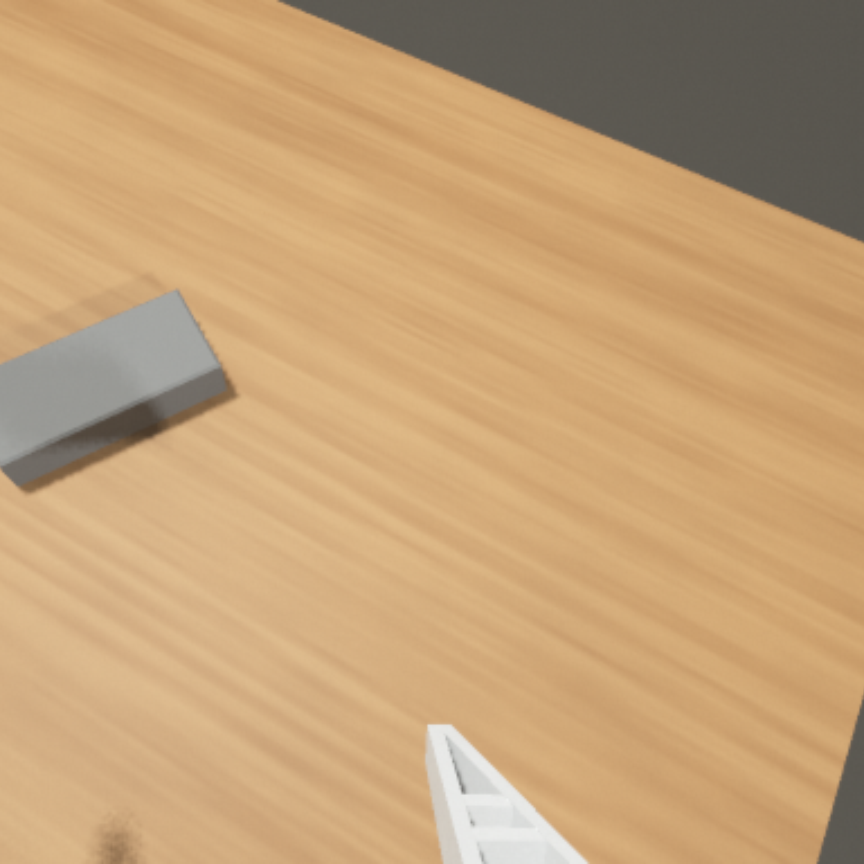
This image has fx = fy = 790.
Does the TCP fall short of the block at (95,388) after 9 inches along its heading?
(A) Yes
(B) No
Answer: (B)
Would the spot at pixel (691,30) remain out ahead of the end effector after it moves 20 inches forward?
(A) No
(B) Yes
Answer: (A)
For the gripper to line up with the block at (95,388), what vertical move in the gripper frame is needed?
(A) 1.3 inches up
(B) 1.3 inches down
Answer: (A)
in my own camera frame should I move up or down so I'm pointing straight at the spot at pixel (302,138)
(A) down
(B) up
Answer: (B)
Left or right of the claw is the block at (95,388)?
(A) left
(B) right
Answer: (A)
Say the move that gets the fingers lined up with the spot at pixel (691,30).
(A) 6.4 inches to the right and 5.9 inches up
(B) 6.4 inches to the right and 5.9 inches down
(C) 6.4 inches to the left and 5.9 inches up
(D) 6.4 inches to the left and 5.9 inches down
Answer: (A)
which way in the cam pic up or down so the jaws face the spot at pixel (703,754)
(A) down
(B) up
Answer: (A)
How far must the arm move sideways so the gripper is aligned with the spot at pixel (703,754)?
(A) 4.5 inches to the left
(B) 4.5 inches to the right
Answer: (B)
